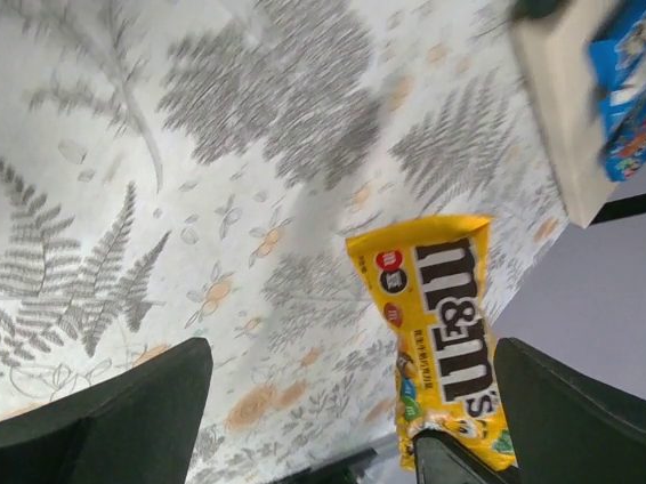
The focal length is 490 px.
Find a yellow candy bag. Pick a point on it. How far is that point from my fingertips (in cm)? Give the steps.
Where the fingertips would meet: at (354, 341), depth ≈ 14.9 cm
Yellow candy bag: at (418, 257), depth ≈ 21.2 cm
Ahead = object depth − fingertip depth = 21.2 − 14.9 = 6.3 cm
Right of the fingertips ≈ 2.6 cm
Down from the fingertips ≈ -2.8 cm
Total distance = √(ahead² + right² + down²) = √(6.3² + 2.6² + (-2.8)²) = 7.4 cm
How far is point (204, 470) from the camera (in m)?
0.336
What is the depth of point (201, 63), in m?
0.157
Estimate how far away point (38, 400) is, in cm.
19.2
